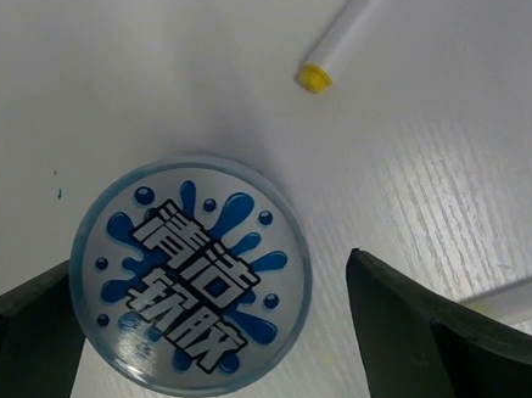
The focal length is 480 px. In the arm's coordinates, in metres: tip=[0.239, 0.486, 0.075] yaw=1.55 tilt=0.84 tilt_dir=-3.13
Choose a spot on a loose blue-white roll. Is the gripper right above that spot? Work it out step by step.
Loose blue-white roll: at (190, 275)
Spot straight below the gripper: (220, 262)
Gap right in the picture: about -0.005 m
Gap up in the picture: about 0.001 m
Picture right, in the arm's axes = (cos(yaw), sin(yaw)) = (cos(1.55), sin(1.55)) = (0.021, 1.000)
Picture up, in the arm's axes = (-sin(yaw), cos(yaw)) = (-1.000, 0.021)
Move = gap right * picture right + gap up * picture up = -0.005 * (0.021, 1.000) + 0.001 * (-1.000, 0.021) = (-0.001, -0.005) m
Goal = tip + move = (0.239, 0.486) + (-0.001, -0.005) = (0.238, 0.481) m
Length of the move = sqrt((-0.001)^2 + (-0.005)^2) = 0.005 m
Lined up (within 0.02 m)? 0.005 < 0.02, so yes
